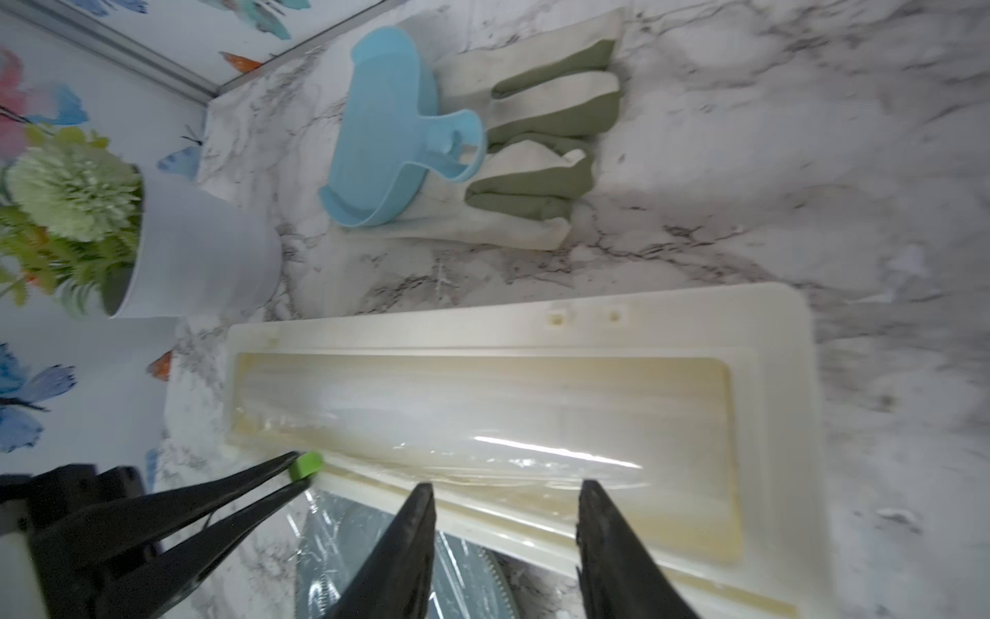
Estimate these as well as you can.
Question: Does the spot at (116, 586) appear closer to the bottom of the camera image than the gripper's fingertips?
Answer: yes

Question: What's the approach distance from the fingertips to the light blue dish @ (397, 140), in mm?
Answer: 241

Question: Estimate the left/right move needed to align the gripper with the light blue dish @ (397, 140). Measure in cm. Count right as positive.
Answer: -8.3

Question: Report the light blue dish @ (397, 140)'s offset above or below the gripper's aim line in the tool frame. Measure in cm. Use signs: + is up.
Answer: 7.6

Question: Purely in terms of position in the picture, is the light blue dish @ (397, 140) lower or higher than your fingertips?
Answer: higher

